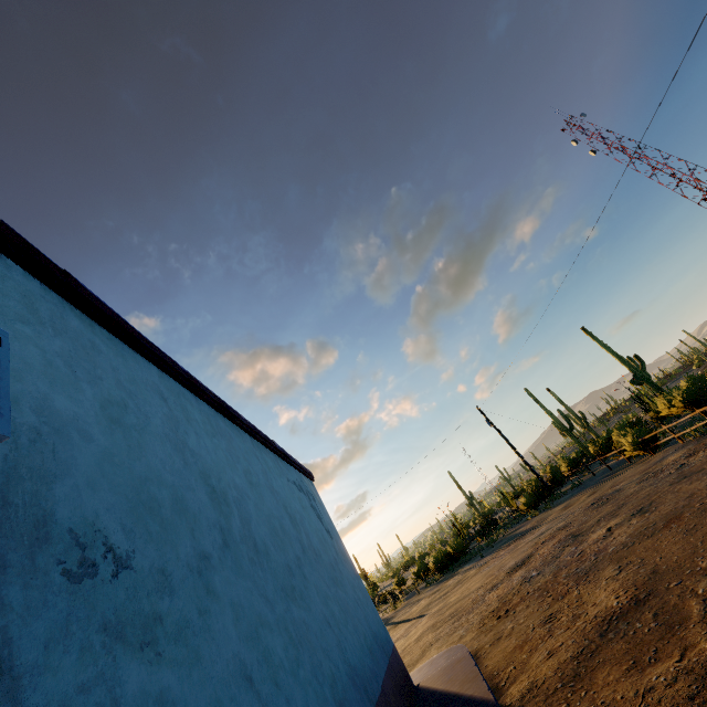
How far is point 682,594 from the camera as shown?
414 centimetres

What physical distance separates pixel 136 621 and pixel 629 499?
13001mm

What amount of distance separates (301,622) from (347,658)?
1.31m

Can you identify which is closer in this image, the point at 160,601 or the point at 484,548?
the point at 160,601

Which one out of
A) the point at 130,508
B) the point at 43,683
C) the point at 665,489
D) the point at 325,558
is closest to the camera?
the point at 43,683

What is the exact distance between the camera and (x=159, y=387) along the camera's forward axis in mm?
3736

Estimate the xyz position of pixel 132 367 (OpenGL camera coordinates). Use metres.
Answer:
(-2.13, -0.13, -3.39)

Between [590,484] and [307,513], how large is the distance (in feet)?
71.4

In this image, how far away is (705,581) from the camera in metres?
4.05

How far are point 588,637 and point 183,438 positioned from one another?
5.66m

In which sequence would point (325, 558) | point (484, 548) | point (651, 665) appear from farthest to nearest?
point (484, 548) → point (325, 558) → point (651, 665)

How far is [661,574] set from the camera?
487 centimetres

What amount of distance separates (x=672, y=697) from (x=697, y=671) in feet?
1.09

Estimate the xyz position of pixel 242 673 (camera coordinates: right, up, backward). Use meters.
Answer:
(-0.75, -2.16, -2.39)

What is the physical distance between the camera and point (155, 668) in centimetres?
177

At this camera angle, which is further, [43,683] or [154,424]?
[154,424]

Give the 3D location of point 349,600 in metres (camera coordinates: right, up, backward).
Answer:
(-0.07, -4.35, -6.22)

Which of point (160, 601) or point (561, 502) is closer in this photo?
point (160, 601)

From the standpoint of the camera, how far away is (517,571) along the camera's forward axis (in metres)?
11.0

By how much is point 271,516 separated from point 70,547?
3.34m

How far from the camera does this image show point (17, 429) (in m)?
1.80

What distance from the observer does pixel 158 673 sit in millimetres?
1777

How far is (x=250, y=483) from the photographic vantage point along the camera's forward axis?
4.74m
